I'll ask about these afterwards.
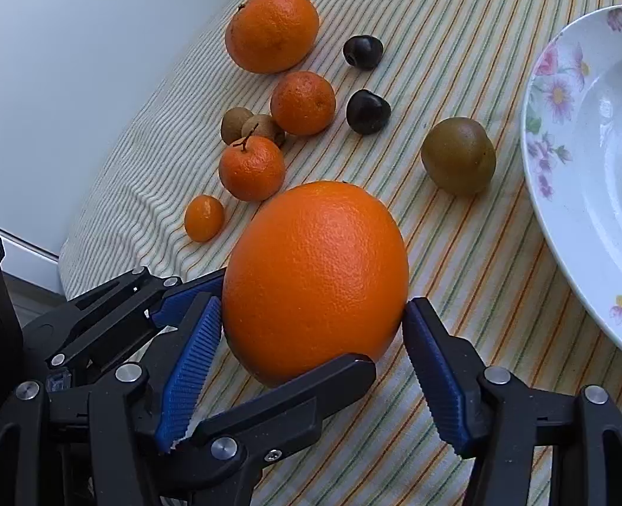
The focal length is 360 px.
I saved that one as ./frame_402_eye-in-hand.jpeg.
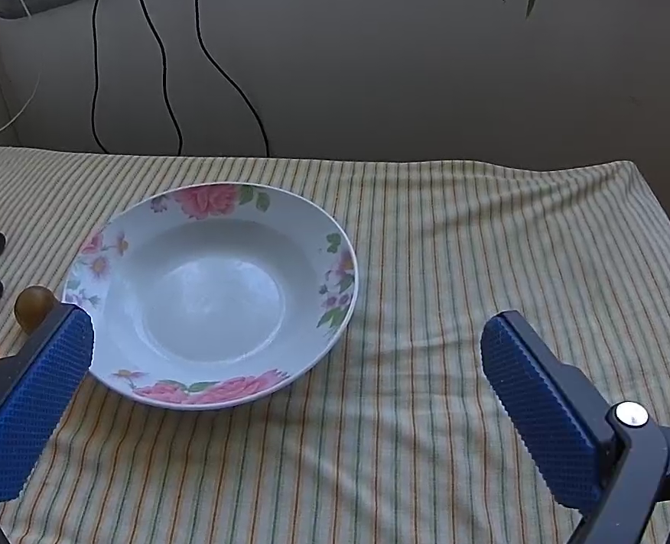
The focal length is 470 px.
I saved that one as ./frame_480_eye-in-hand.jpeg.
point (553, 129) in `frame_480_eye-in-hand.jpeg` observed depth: 53.2 centimetres
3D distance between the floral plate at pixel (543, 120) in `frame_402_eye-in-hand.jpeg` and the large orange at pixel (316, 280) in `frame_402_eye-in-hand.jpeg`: 10.6 centimetres
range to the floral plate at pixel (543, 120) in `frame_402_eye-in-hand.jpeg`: 11.3 centimetres
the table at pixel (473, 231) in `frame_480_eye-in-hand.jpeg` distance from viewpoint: 33.4 centimetres
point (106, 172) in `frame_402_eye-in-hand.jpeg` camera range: 33.8 centimetres
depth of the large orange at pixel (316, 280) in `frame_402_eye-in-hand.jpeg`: 10.1 centimetres
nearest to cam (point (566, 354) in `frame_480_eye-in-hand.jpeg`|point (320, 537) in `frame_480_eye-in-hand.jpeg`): Point (320, 537) in `frame_480_eye-in-hand.jpeg`
